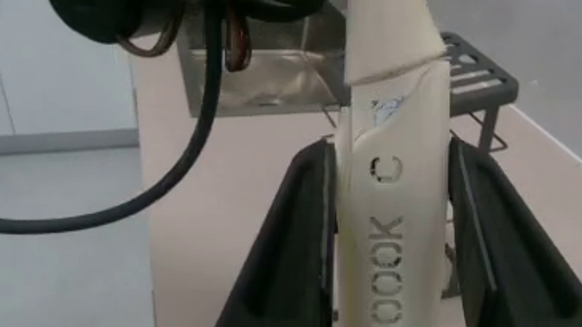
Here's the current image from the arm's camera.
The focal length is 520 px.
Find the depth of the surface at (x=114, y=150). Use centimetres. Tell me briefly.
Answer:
Somewhere near 211.8 centimetres.
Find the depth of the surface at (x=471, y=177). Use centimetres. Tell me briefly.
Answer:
Somewhere near 10.6 centimetres.
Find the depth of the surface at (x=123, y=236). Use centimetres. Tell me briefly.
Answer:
Somewhere near 169.2 centimetres.
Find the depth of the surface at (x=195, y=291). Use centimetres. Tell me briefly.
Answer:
Somewhere near 49.5 centimetres.
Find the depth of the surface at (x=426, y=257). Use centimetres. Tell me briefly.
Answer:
Somewhere near 11.6 centimetres.
